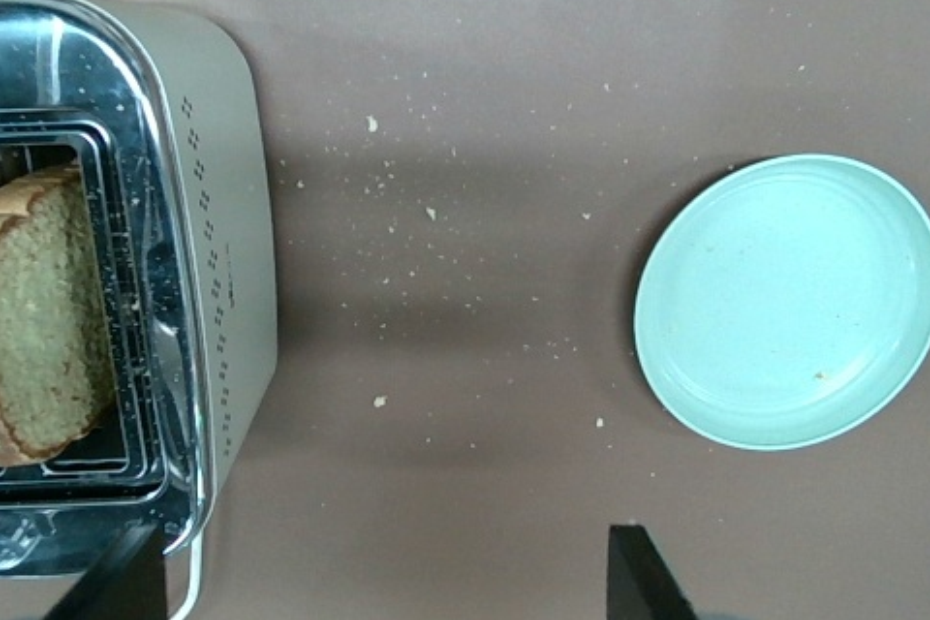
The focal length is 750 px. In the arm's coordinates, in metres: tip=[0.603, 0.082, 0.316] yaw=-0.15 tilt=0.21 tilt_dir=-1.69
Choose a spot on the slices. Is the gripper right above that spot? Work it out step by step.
Slices: at (6, 318)
Going straight down, the gripper lands at: (415, 204)
Offset right in the picture ≈ -0.139 m
Offset up in the picture ≈ 0.013 m (measured in the arm's xy plane; from this camera angle, the point appears below the landing spot)
Picture right, in the arm's axes = (cos(yaw), sin(yaw)) = (cos(-0.15), sin(-0.15)) = (0.989, -0.149)
Picture up, in the arm's axes = (-sin(yaw), cos(yaw)) = (0.149, 0.989)
Move = offset right × picture right + offset up × picture up = -0.139 × (0.989, -0.149) + 0.013 × (0.149, 0.989) = (-0.136, 0.034) m
New position = tip + move = (0.603, 0.082) + (-0.136, 0.034) = (0.467, 0.116) m
Length of the move = √((-0.136)² + 0.034²) = 0.140 m
Lined up (within 0.02 m)? 0.140 ≥ 0.02, so no
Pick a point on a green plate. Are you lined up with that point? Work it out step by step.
Green plate: at (789, 301)
Going straight down, the gripper lands at: (415, 204)
Offset right in the picture ≈ 0.244 m
Offset up in the picture ≈ -0.070 m
Picture right, in the arm's axes = (cos(yaw), sin(yaw)) = (cos(-0.15), sin(-0.15)) = (0.989, -0.149)
Picture up, in the arm's axes = (-sin(yaw), cos(yaw)) = (0.149, 0.989)
Move = offset right × picture right + offset up × picture up = 0.244 × (0.989, -0.149) + (-0.070) × (0.149, 0.989) = (0.231, -0.106) m
New position = tip + move = (0.603, 0.082) + (0.231, -0.106) = (0.834, -0.024) m
Length of the move = √(0.231² + (-0.106)²) = 0.254 m
Lined up (within 0.02 m)? 0.254 ≥ 0.02, so no
